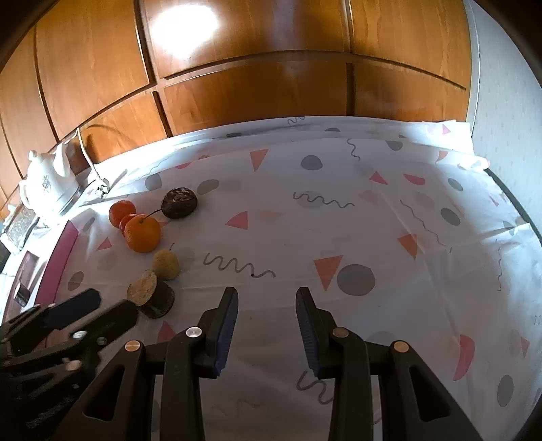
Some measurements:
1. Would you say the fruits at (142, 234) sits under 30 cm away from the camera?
yes
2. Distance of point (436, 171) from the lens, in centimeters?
about 23.7 cm
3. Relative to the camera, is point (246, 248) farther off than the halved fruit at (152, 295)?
yes
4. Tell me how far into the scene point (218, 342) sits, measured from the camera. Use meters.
about 0.073 m
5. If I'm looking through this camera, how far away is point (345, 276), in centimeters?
about 15.1 cm
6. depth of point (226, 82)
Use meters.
about 0.309 m
